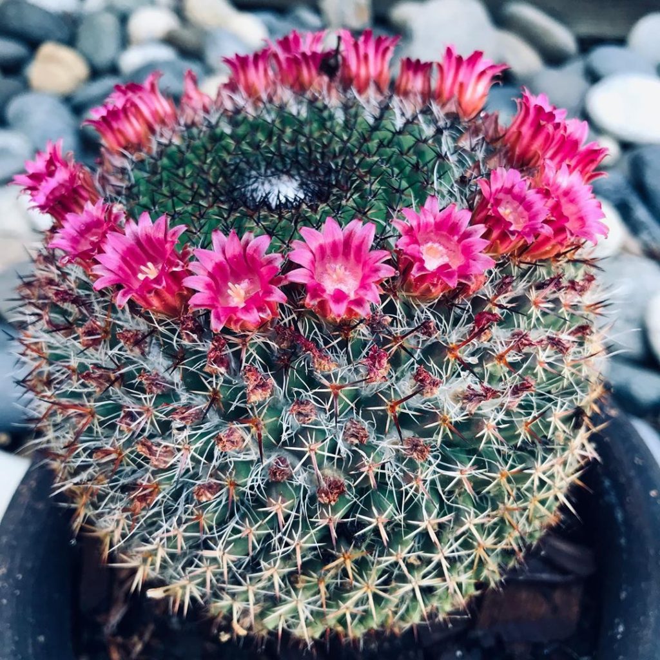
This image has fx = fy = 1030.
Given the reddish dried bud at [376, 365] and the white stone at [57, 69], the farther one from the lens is the white stone.
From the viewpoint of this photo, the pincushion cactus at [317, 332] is 0.161 meters away.
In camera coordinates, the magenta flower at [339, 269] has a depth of 0.154 meters.
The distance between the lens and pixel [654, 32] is 0.435 meters.
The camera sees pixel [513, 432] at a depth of 0.172 meters.
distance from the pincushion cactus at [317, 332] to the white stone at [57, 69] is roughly 0.303 meters
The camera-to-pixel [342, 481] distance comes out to 0.162 meters.
